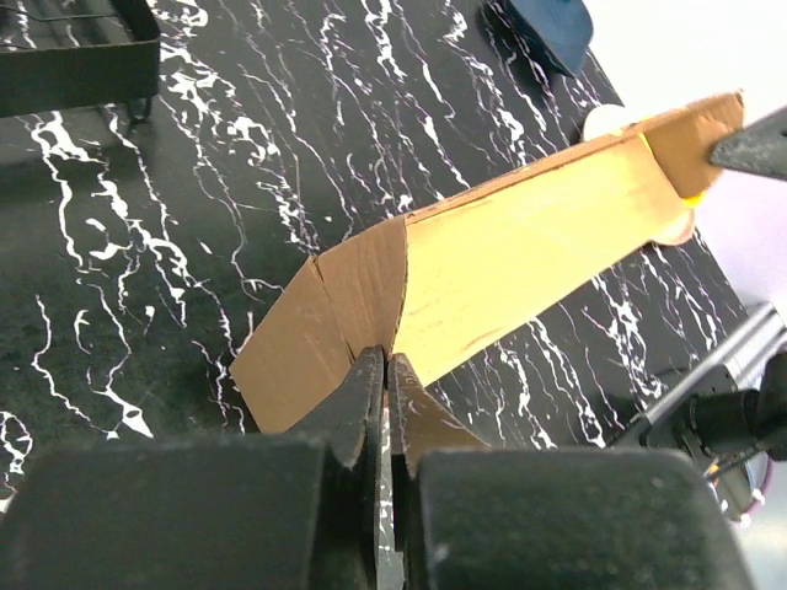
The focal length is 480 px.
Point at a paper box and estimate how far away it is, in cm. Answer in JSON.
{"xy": [449, 275], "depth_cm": 20.0}
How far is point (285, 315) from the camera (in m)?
0.200
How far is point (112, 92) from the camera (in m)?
0.309
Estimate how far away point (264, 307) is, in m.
0.346
